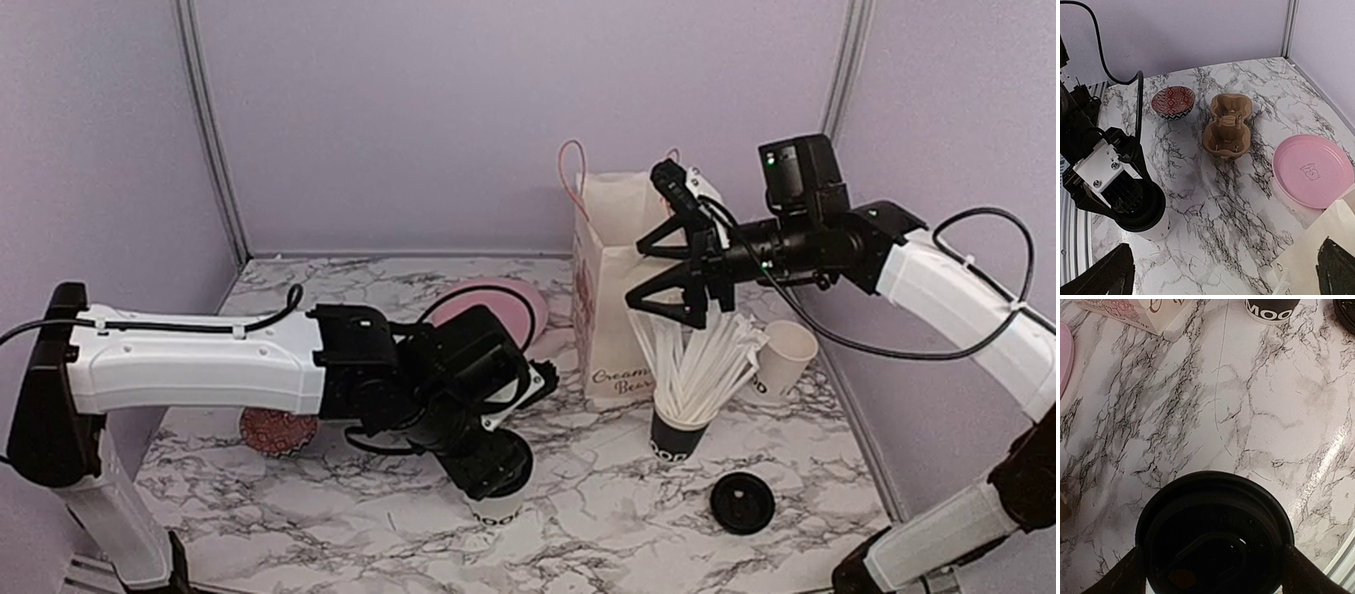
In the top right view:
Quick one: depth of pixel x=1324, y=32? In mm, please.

The camera sees pixel x=1324, y=32 at a depth of 577 millimetres.

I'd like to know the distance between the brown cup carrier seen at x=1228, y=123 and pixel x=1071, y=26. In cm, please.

Going straight from the brown cup carrier seen at x=1228, y=123 to pixel x=1071, y=26 covers 63.4 centimetres.

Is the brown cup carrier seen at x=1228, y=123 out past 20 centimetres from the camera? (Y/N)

Y

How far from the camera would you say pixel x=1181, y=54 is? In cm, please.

From the viewpoint of this photo, pixel x=1181, y=54 is 76.2 centimetres away.

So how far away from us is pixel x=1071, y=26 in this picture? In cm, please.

The depth of pixel x=1071, y=26 is 57.3 centimetres.

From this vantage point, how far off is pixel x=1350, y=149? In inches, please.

From the viewpoint of this photo, pixel x=1350, y=149 is 19.3 inches away.

